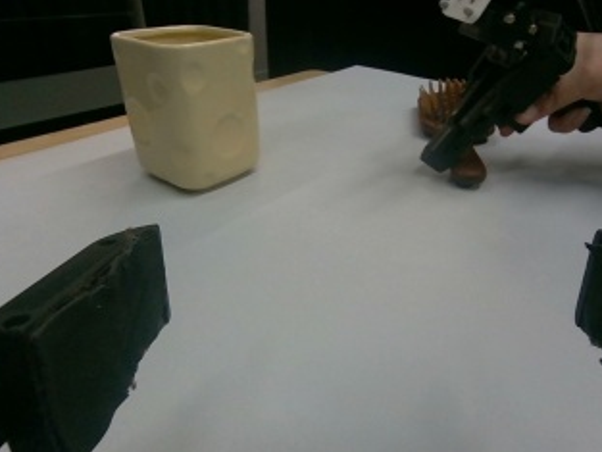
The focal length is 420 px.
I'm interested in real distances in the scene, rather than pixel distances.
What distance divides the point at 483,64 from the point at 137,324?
352mm

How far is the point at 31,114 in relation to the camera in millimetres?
1589

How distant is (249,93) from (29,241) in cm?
18.3

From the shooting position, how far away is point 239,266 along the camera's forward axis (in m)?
0.261

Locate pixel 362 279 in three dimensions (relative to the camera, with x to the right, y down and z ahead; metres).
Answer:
(0.037, 0.032, 0.249)

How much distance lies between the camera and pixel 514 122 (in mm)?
318

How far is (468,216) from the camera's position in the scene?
0.309 metres

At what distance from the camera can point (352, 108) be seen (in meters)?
0.529

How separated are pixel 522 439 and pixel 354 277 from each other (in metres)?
0.119

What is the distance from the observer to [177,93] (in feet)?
0.952

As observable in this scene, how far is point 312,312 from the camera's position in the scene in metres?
0.226

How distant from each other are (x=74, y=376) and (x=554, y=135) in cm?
52.3

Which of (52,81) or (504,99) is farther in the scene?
(52,81)

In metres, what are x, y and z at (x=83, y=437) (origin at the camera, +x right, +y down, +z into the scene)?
(-0.034, 0.033, 0.068)

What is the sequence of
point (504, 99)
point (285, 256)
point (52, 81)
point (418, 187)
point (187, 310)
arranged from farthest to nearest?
point (52, 81)
point (418, 187)
point (504, 99)
point (285, 256)
point (187, 310)

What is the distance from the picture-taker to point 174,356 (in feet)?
0.666

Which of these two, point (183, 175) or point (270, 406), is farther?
point (183, 175)

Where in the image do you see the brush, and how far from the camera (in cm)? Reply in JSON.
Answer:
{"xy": [470, 172], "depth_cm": 33.9}
